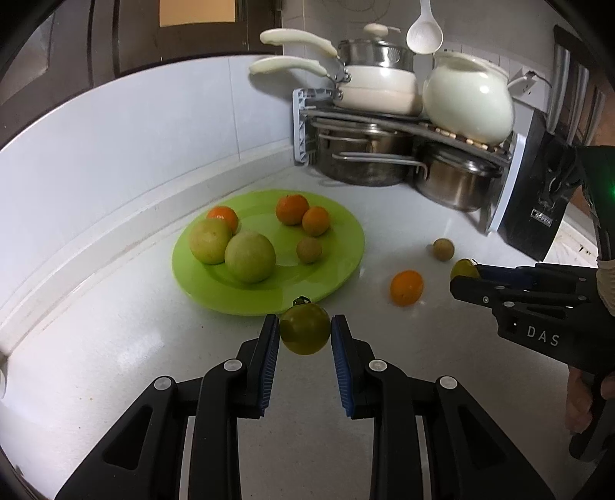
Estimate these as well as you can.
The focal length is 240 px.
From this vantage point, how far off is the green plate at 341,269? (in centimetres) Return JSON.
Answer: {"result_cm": 22.6}
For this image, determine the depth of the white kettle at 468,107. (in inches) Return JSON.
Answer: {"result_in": 8.2}
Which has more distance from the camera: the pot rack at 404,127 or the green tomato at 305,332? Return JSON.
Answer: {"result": "pot rack"}
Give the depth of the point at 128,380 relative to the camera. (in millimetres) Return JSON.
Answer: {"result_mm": 148}
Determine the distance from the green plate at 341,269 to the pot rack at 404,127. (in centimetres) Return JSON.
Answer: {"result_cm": 24.5}
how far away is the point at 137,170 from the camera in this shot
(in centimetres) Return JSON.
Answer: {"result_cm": 26.3}
